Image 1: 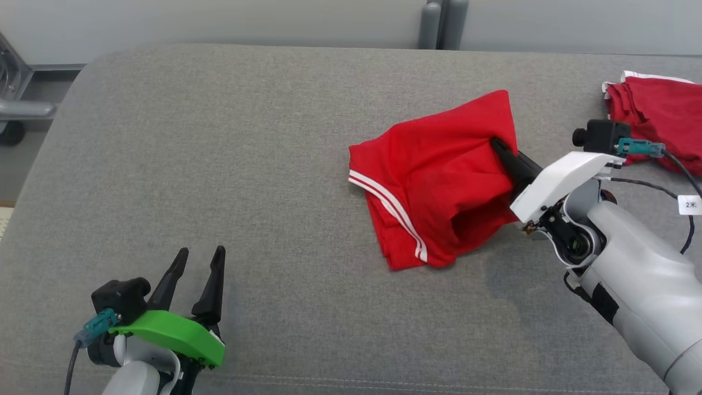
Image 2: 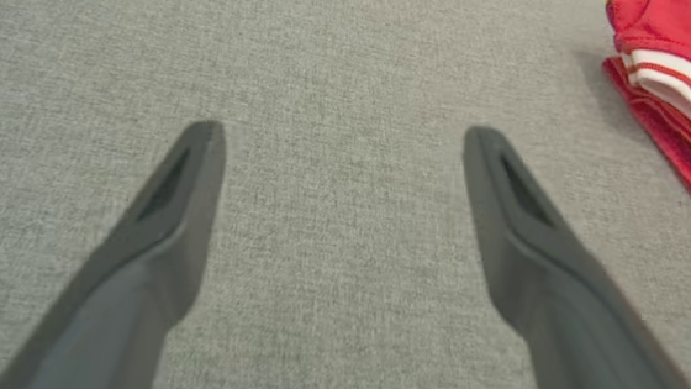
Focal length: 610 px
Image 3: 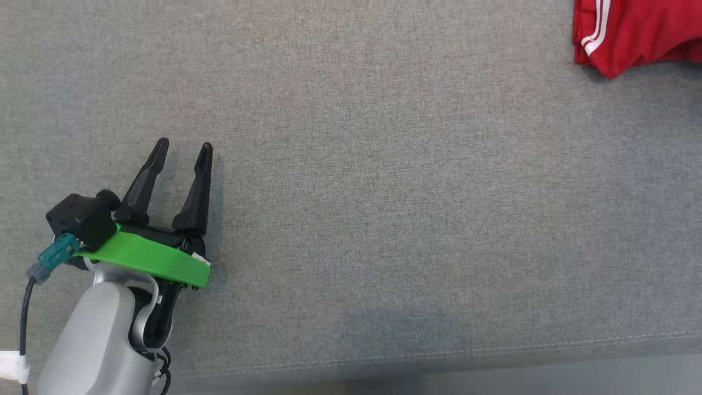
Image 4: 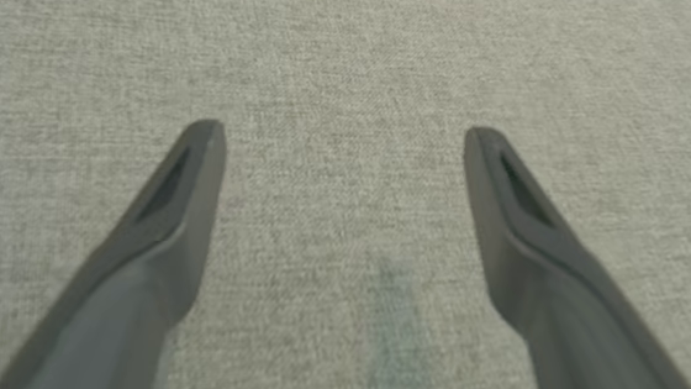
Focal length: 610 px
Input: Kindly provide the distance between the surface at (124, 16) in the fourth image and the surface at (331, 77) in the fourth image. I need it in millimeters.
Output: About 54 mm.
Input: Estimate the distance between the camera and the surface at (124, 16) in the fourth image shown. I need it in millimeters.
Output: Looks like 142 mm.
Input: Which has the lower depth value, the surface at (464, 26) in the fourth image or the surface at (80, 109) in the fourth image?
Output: Going with the surface at (80, 109) in the fourth image.
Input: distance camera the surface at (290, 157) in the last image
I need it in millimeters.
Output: 134 mm, roughly.
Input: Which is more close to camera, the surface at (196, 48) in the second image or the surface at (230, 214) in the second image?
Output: the surface at (230, 214) in the second image
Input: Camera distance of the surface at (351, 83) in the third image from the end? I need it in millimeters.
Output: Roughly 230 mm.
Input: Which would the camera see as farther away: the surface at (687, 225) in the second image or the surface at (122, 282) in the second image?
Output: Probably the surface at (687, 225) in the second image.
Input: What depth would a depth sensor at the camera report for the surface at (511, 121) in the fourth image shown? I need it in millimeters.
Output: About 162 mm from the camera.
